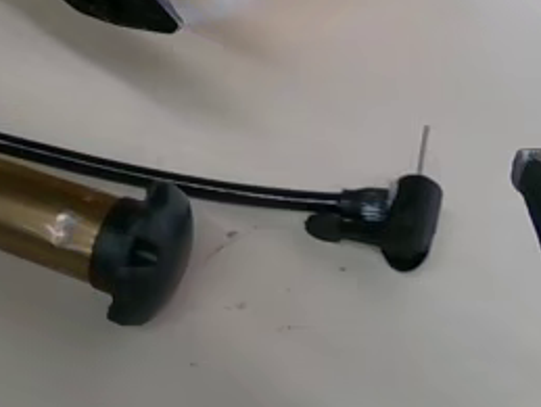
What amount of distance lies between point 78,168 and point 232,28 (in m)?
0.111

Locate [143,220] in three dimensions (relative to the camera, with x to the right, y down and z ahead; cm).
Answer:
(-3.6, 0.4, 22.9)

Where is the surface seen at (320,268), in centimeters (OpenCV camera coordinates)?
(1.5, 2.0, 27.0)

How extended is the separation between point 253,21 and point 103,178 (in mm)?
120

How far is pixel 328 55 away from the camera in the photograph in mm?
352

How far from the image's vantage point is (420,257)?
0.904 feet

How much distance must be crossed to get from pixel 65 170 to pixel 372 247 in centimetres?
10.8

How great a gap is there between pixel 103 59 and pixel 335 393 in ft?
0.542

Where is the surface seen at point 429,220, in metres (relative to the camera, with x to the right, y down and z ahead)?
(0.049, 0.005, 0.268)

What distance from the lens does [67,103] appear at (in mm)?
305

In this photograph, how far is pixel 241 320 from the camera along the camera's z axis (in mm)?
252

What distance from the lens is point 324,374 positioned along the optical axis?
0.244 metres

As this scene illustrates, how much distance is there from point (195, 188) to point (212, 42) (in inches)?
3.50

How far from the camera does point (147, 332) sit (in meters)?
0.245

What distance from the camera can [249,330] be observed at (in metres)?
0.250

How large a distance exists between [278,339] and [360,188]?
61mm

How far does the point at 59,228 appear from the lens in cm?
23.0

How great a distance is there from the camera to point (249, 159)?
300mm
